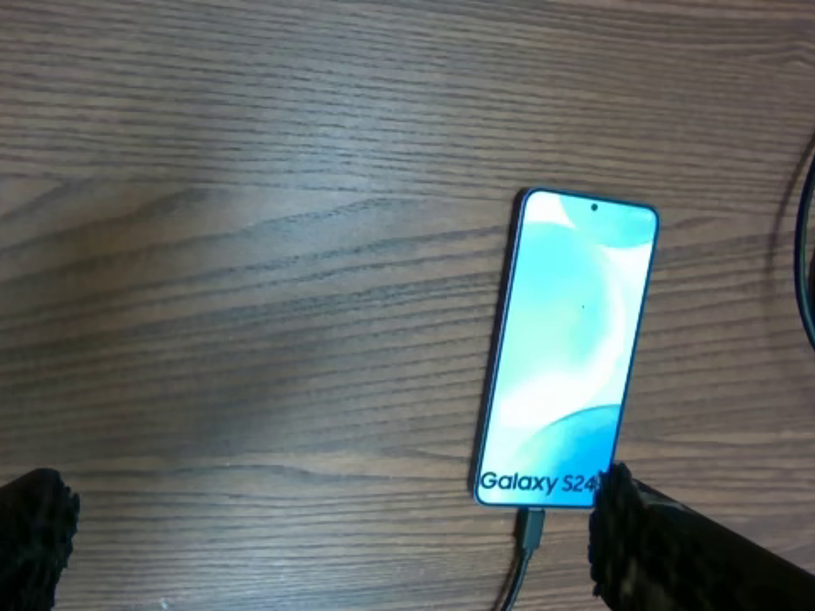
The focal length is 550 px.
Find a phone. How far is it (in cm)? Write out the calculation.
Position in the image: (581, 248)
Edge pixels: (538, 504), (590, 198)
Size in the image = sqrt((590 - 538)^2 + (504 - 198)^2) = 310 px
True size: about 15.5 cm
Depth = focal length * true size / size in the image = 550 * 15.5 / 310 = 27.5 cm
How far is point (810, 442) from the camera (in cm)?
32.2
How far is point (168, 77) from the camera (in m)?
0.226
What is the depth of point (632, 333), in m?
0.276
